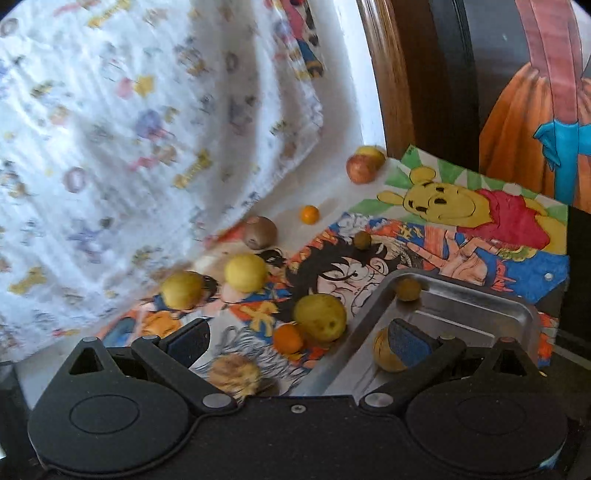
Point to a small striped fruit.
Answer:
(384, 356)

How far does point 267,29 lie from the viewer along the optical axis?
1.146 feet

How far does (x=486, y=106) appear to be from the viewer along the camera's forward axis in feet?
1.653

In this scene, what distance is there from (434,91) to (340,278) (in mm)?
544

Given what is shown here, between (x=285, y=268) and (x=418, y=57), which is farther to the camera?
(x=418, y=57)

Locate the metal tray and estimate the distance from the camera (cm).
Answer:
(480, 314), 25.4 cm

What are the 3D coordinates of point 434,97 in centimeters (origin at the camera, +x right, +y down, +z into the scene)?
(33.4, -38.6, 54.0)

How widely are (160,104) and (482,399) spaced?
0.407m

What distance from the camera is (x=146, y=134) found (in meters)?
0.298

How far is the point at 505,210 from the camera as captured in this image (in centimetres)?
37.5

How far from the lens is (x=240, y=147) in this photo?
420mm

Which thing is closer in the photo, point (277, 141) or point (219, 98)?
point (219, 98)

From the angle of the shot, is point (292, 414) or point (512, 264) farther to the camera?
point (512, 264)

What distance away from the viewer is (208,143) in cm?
36.0

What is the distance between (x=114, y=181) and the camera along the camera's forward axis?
29.5cm

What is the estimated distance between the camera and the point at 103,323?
0.368 meters

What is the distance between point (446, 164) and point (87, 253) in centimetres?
66.5

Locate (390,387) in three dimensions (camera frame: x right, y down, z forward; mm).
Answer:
(22, 32, 59)

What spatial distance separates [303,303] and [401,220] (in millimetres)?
216
